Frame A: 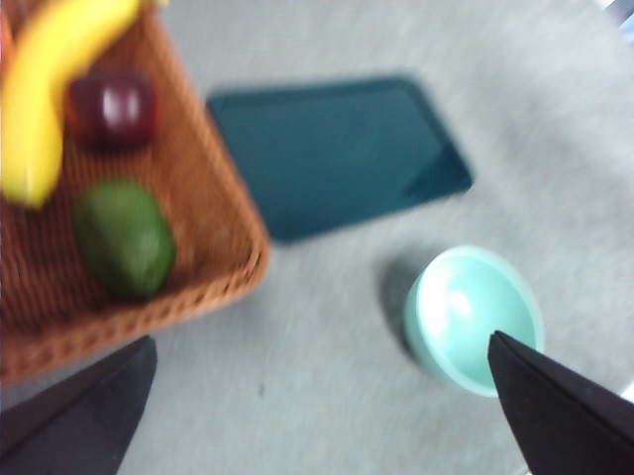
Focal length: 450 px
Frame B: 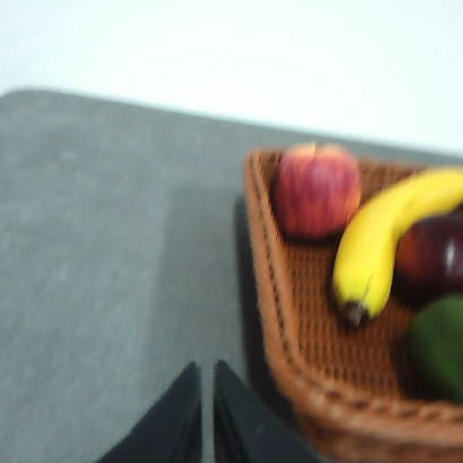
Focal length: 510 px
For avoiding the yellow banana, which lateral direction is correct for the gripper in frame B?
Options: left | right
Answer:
left
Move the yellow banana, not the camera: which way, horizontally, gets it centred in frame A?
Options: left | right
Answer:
right
